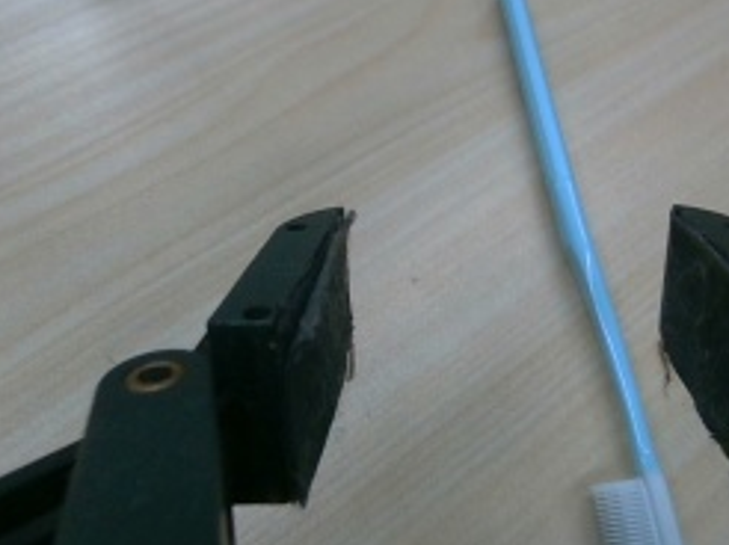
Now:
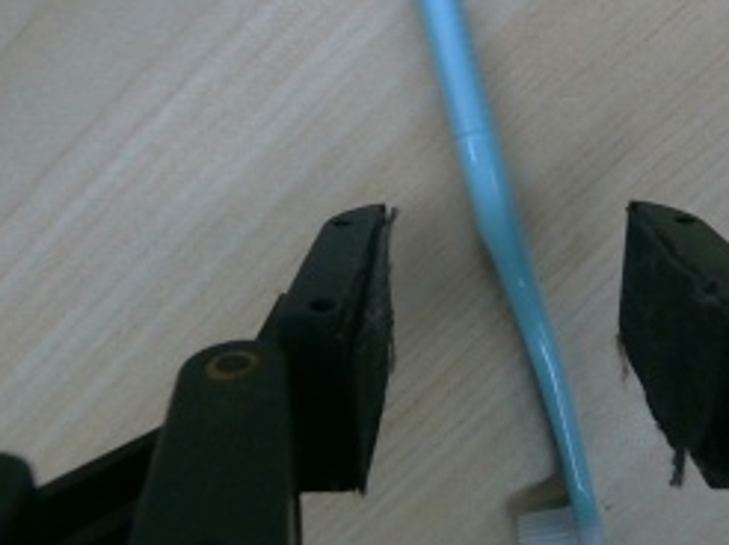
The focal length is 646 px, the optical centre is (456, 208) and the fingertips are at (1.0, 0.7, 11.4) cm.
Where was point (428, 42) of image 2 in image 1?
[535, 142]
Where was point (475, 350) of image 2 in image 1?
[553, 345]
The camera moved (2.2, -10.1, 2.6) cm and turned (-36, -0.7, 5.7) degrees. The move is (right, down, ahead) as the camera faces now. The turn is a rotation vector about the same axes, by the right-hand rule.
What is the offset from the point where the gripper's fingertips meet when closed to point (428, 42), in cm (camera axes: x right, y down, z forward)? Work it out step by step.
In image 1: (535, 142)
Lens distortion: small
With the camera's turn undone = (535, 142) rotated by (36, 0.7, -5.7) degrees = (537, -383)
Shift in y = -383 - 42 = -425 px
Pixels from centre = -383 - 208 = -591 px
Depth = (focal length * move down - pixels from centre * move ahead) / shift = (646 * (-10.1) - (-591) * 2.6) / (-425) = (-6524.6 - (-1536.6)) / (-425) = -4988 / (-425) = 11.7 cm
Right of the camera = (x - centre x) * depth / focal length = (428 - 456) * 11.7 / 646 = -0.5 cm
Down from the camera = (y - centre y) * depth / focal length = (42 - 208) * 11.7 / 646 = -3.0 cm
Offset = (right, down, depth) - fingertips = (-0.5, -3.0, 11.7) - (1.0, 0.7, 11.4) = (-1.5, -3.7, 0.3) cm
Between the fingers? no
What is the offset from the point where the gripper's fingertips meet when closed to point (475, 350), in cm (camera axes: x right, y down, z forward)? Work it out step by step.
In image 1: (553, 345)
Lens distortion: small
With the camera's turn undone = (553, 345) rotated by (36, 0.7, -5.7) degrees = (561, -92)
Shift in y = -92 - 350 = -442 px
Pixels from centre = -92 - 208 = -300 px
Depth = (focal length * move down - pixels from centre * move ahead) / shift = (646 * (-10.1) - (-300) * 2.6) / (-442) = (-6524.6 - (-780)) / (-442) = -5744.6 / (-442) = 13.0 cm
Right of the camera = (x - centre x) * depth / focal length = (475 - 456) * 13.0 / 646 = 0.4 cm
Down from the camera = (y - centre y) * depth / focal length = (350 - 208) * 13.0 / 646 = 2.9 cm
Offset = (right, down, depth) - fingertips = (0.4, 2.9, 13.0) - (1.0, 0.7, 11.4) = (-0.6, 2.2, 1.6) cm
Between the fingers? no
